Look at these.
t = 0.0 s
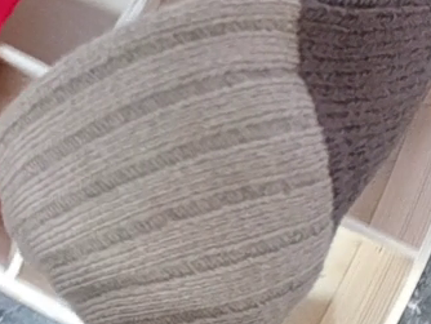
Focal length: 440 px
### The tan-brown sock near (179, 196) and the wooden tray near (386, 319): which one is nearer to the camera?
The tan-brown sock

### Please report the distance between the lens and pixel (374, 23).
Around 6.4 centimeters

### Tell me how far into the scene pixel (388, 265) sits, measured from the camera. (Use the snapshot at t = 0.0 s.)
Around 18.1 centimeters

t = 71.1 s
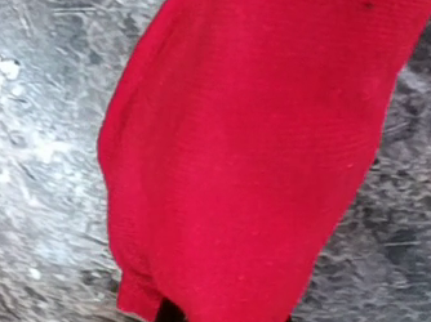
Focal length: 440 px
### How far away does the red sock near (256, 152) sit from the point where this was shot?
Around 6.3 centimeters

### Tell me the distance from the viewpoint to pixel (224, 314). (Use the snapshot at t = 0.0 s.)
Around 5.7 centimeters

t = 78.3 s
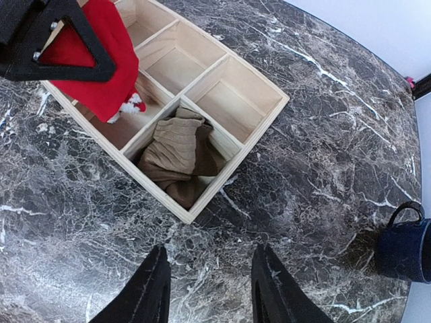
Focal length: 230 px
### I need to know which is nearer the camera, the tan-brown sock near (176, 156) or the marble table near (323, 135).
The tan-brown sock

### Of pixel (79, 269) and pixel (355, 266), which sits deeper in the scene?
Pixel (355, 266)

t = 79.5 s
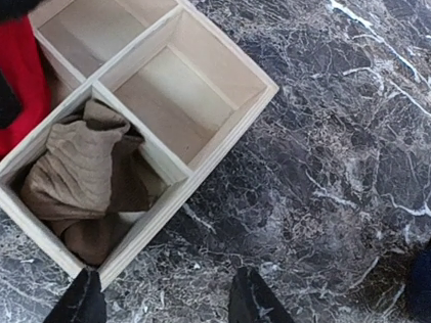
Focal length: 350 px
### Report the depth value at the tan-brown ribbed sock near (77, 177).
Around 16.1 centimeters

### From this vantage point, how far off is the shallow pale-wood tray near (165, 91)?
Around 23.6 centimeters

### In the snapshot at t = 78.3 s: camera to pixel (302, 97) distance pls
Around 29.4 centimeters

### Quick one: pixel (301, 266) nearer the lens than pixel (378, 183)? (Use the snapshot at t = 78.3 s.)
Yes

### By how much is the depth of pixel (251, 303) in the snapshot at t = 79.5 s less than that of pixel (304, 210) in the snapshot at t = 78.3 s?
18.2 centimeters

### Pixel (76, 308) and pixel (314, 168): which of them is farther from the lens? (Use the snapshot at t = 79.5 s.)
Pixel (314, 168)

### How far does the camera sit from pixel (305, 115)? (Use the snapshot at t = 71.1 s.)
Around 6.2 centimeters

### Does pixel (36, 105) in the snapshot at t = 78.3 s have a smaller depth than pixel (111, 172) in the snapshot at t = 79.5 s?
No

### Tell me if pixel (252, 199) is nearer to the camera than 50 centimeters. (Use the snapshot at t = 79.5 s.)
Yes

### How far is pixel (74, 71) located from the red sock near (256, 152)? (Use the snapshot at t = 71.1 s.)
Around 5.0 centimeters

